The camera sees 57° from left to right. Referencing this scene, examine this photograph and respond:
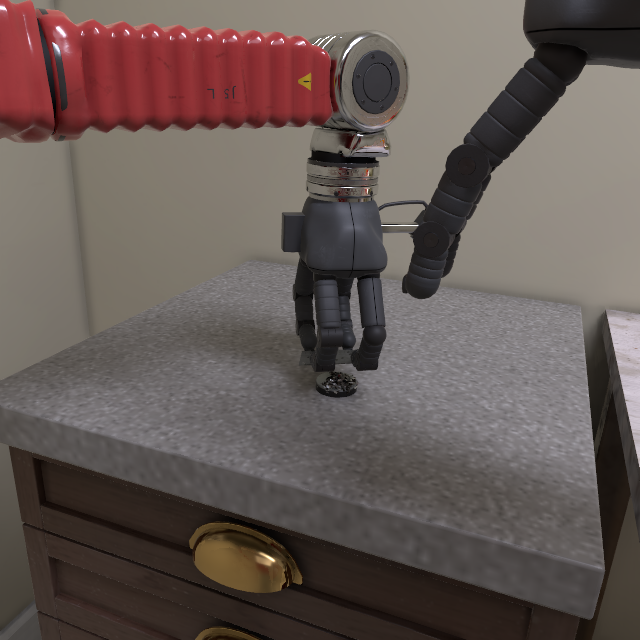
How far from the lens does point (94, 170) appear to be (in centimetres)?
101.7

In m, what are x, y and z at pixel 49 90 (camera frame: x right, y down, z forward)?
(-0.146, -0.124, 0.318)

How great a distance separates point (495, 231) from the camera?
0.808 meters

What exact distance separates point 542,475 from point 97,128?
1.235ft

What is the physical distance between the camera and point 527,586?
361 millimetres

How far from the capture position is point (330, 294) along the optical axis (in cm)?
46.7

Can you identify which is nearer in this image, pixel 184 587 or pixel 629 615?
pixel 184 587

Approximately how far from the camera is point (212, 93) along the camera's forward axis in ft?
1.225

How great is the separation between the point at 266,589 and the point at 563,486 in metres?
0.235

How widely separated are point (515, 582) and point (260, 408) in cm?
23.5

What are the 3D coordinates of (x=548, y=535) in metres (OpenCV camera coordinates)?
(0.141, 0.133, 0.365)

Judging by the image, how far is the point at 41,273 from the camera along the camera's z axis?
1.008 m

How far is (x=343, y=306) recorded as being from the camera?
569mm

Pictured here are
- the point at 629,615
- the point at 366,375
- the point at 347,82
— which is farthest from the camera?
the point at 629,615

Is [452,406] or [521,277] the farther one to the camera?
[521,277]

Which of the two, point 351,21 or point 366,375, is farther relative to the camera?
point 351,21

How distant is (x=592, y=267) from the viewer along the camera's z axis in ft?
2.550

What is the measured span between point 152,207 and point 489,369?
654 millimetres

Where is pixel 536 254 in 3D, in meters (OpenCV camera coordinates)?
(0.293, -0.089, 0.798)

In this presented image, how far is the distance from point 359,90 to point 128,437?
1.016 feet

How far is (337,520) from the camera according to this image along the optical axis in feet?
1.308

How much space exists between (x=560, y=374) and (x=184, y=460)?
0.375m

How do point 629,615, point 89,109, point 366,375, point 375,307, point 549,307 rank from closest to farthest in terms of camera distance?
1. point 89,109
2. point 375,307
3. point 366,375
4. point 549,307
5. point 629,615
